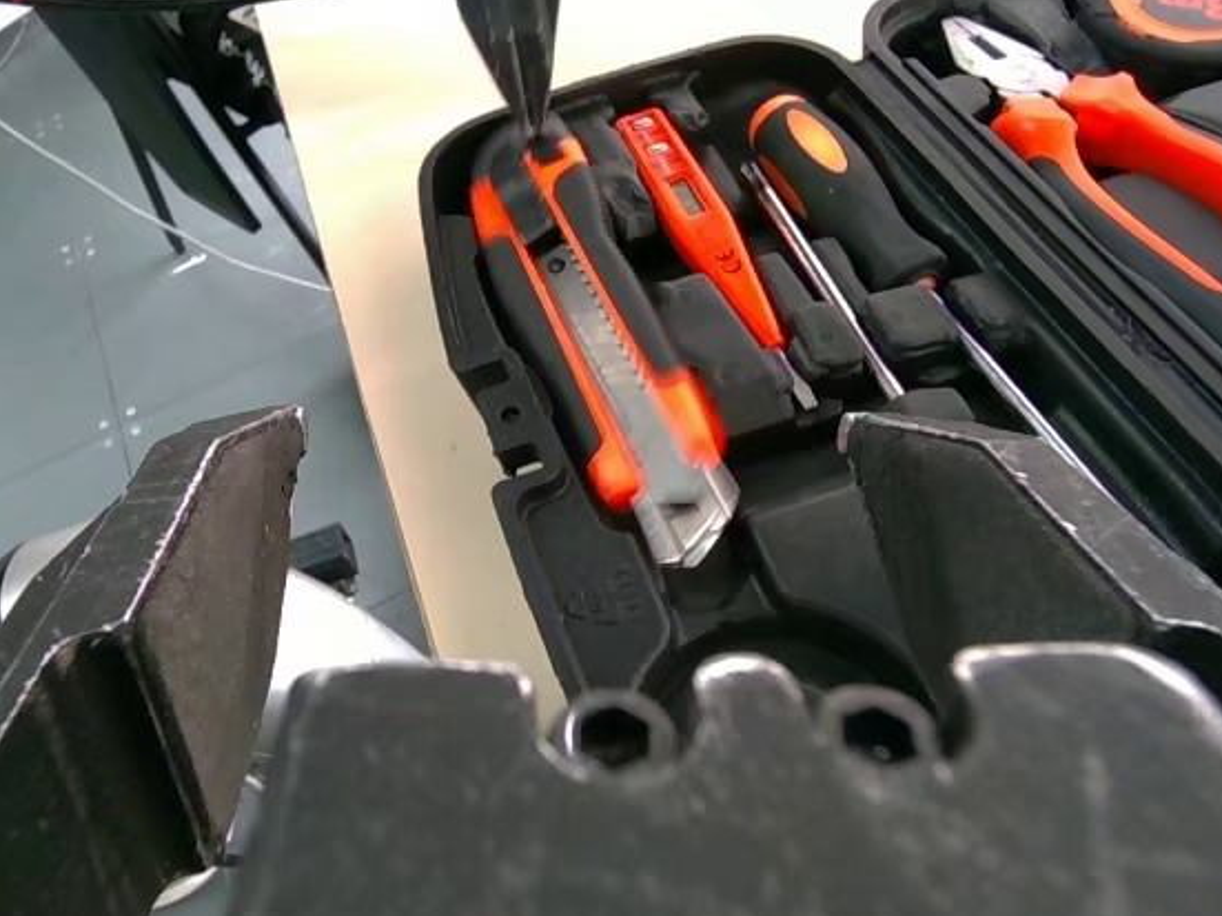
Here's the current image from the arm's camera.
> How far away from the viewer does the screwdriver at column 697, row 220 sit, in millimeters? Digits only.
247
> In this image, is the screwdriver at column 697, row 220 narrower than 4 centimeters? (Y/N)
Y.
